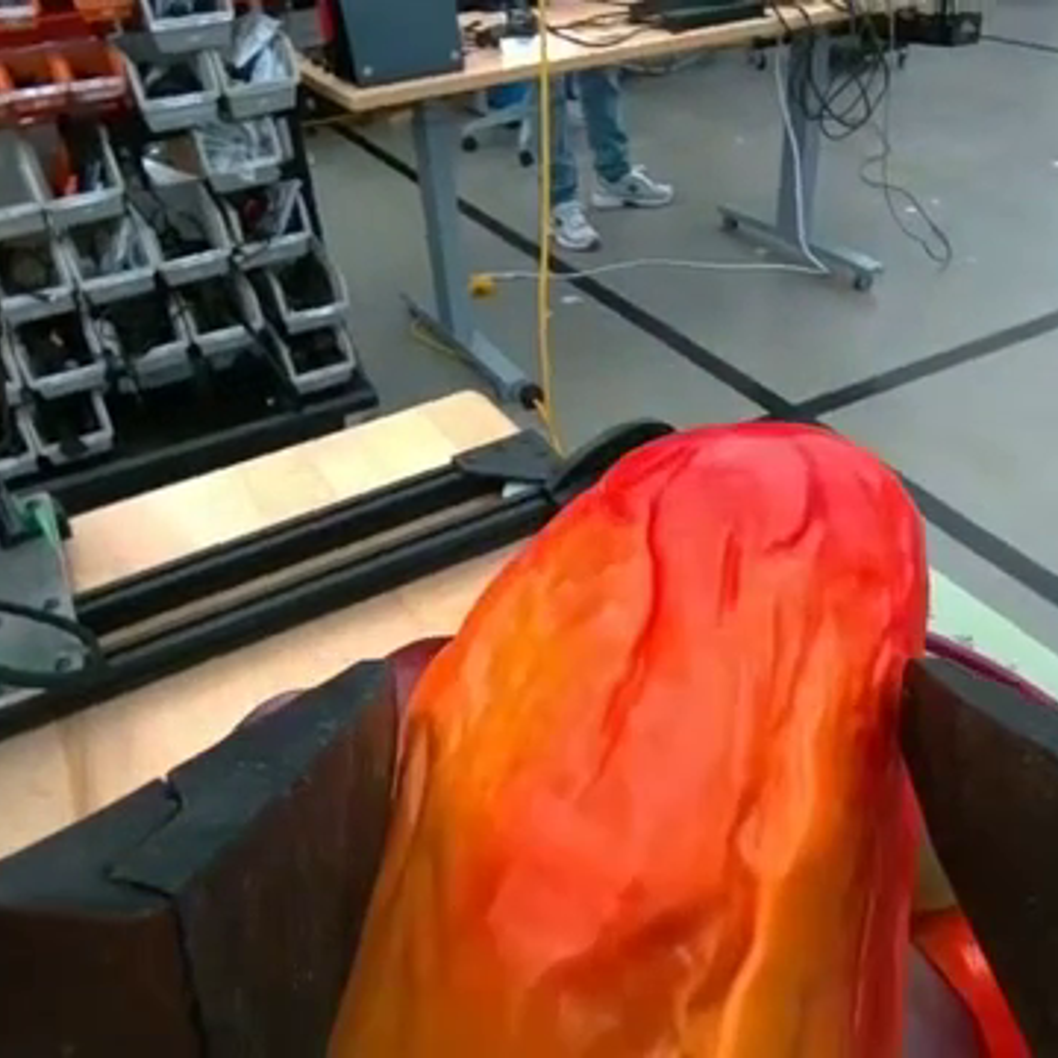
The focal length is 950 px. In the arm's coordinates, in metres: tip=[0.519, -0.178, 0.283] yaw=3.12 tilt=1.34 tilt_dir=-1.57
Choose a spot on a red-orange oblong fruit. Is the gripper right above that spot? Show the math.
Red-orange oblong fruit: pixel (650, 865)
Going straight down, the gripper lands at: (647, 693)
Gap right in the image ≈ -0.002 m
Gap up in the image ≈ -0.023 m
Image right, in the arm's axes = (cos(yaw), sin(yaw)) = (cos(3.12), sin(3.12)) = (-1.000, 0.022)
Image up, in the arm's axes = (-sin(yaw), cos(yaw)) = (-0.022, -1.000)
Move = gap right * image right + gap up * image up = -0.002 * (-1.000, 0.022) + (-0.023) * (-0.022, -1.000) = (0.003, 0.023) m
Target = tip + move = (0.519, -0.178) + (0.003, 0.023) = (0.522, -0.155) m
Length of the move = sqrt(0.003^2 + 0.023^2) = 0.023 m
Lined up (within 0.02 m)? 0.023 >= 0.02, so no
